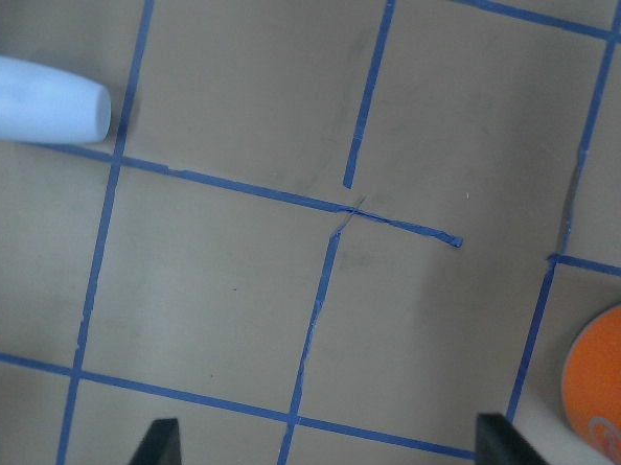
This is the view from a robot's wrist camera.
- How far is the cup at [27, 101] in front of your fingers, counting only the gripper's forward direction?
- 295 millimetres.
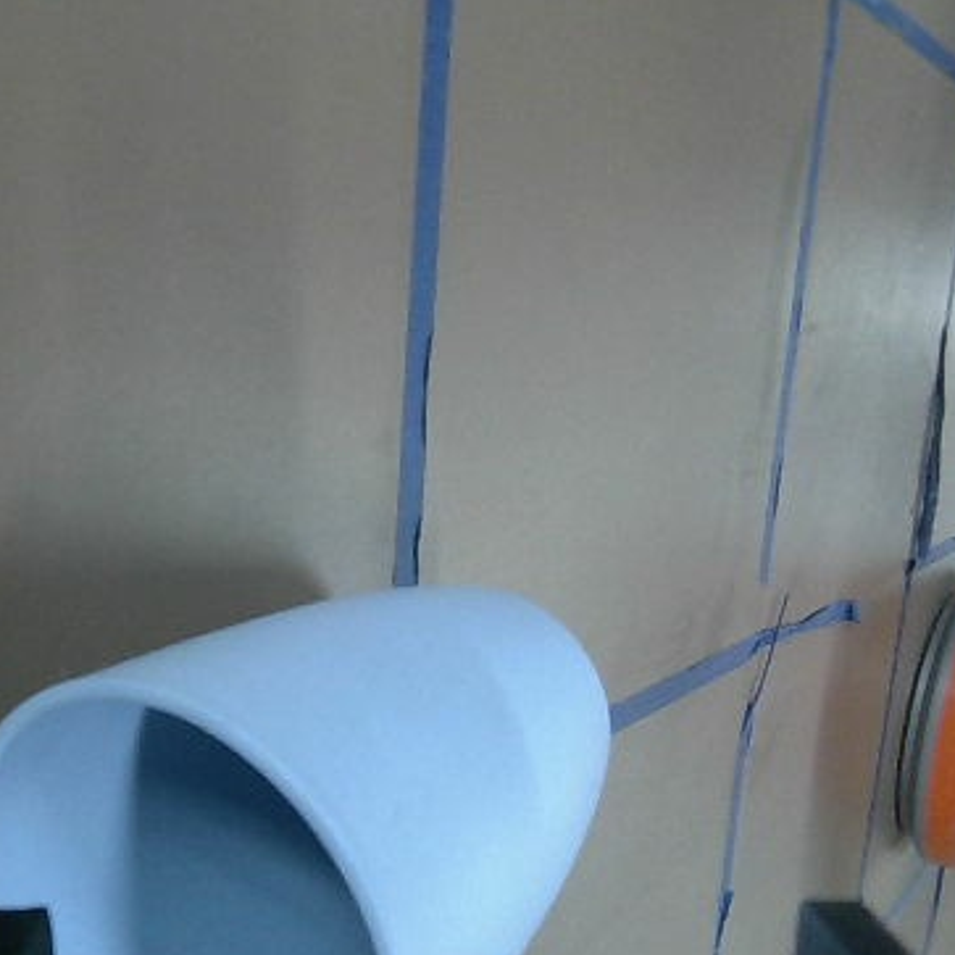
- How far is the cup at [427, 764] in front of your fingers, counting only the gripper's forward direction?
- 14 millimetres.
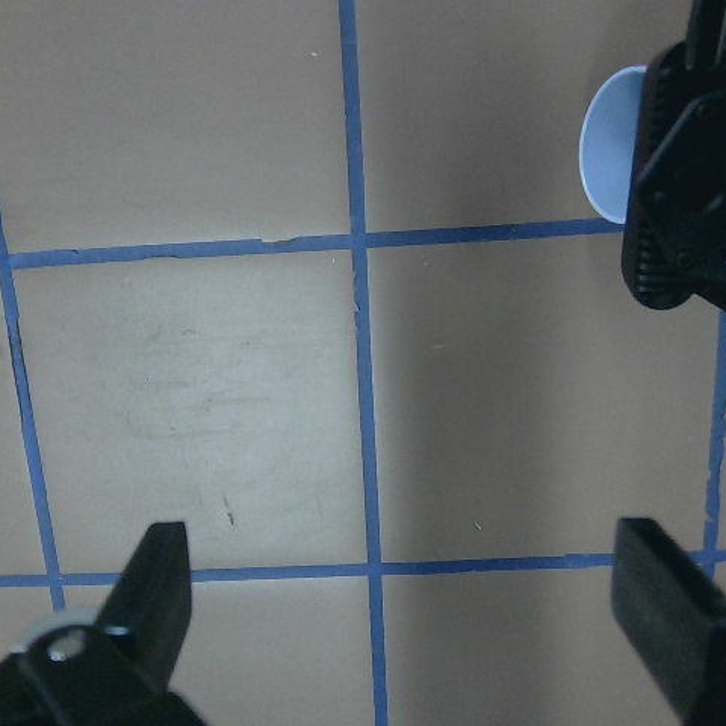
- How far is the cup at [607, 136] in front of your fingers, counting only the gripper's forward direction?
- 263 millimetres.
